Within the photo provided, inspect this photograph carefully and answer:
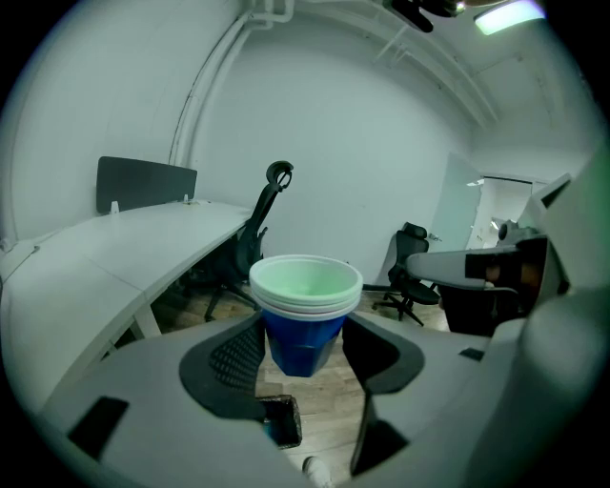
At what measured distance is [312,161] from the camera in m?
1.273

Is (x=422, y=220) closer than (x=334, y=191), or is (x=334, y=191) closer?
(x=334, y=191)

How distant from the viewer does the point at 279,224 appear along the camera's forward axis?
1425mm

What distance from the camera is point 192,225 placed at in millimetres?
520

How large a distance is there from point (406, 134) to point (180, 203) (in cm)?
239.2

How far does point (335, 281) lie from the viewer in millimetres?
98

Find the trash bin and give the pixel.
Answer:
(279, 419)

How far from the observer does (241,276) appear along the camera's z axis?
2.889 ft

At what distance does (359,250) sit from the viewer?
1.682 metres

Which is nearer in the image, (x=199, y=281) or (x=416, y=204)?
(x=199, y=281)

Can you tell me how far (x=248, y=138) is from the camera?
1078mm

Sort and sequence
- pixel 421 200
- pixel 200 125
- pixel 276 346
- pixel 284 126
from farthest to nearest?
pixel 421 200
pixel 284 126
pixel 200 125
pixel 276 346

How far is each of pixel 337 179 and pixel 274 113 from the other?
0.884 m

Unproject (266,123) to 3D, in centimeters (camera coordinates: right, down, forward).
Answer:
(-34.6, -109.2, 106.0)

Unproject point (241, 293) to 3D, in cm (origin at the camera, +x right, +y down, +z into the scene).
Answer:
(-51.8, 40.8, 109.7)

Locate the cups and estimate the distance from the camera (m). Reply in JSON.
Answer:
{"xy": [303, 320], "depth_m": 0.062}

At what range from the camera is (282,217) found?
1.408m

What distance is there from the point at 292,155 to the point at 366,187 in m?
0.845

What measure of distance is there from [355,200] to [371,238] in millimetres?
518
